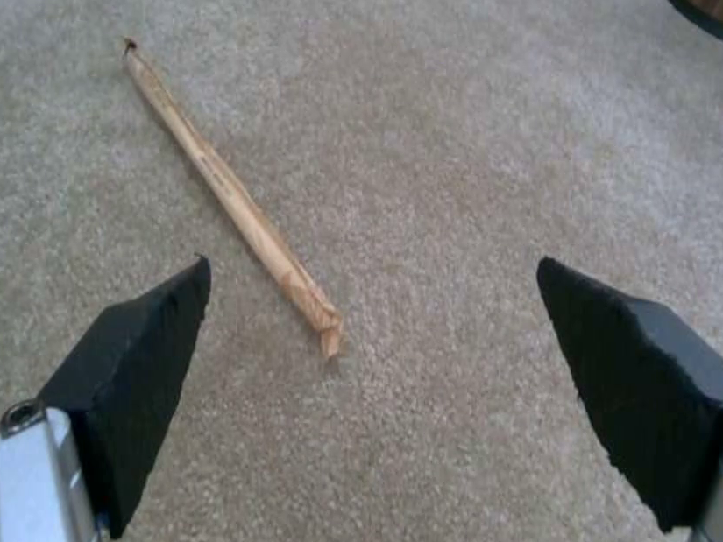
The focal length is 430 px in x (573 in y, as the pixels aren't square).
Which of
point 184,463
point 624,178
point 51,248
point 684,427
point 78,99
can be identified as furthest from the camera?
point 624,178

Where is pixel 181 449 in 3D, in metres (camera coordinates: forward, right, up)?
(0.202, -0.088, -0.066)

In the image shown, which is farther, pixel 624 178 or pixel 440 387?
pixel 624 178

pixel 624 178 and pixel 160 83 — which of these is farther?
pixel 624 178

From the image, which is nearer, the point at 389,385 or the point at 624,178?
the point at 389,385

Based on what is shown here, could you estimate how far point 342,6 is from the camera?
48.1 cm

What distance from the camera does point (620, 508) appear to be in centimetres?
23.3

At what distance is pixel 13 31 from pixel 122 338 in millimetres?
391

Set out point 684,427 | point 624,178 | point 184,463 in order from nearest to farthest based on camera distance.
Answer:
point 684,427 → point 184,463 → point 624,178

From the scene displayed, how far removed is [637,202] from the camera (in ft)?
1.284

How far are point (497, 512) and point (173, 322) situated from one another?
0.609 feet

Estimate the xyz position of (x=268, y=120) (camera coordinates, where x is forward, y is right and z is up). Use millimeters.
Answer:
(349, -78, 94)

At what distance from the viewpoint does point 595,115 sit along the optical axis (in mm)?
461

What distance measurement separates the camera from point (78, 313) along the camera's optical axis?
22.8 centimetres

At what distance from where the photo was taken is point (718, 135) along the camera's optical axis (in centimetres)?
48.9

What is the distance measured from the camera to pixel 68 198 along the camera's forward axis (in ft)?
0.879

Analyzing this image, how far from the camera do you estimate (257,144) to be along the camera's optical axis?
13.03 inches

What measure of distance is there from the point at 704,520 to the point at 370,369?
17.8 centimetres

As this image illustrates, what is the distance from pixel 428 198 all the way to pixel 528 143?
13.4 centimetres

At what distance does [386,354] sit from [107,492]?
190 mm

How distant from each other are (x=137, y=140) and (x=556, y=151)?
36.3 centimetres

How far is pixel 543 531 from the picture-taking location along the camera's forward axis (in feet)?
0.721

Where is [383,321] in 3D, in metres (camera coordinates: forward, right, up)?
(0.267, 0.013, -0.024)
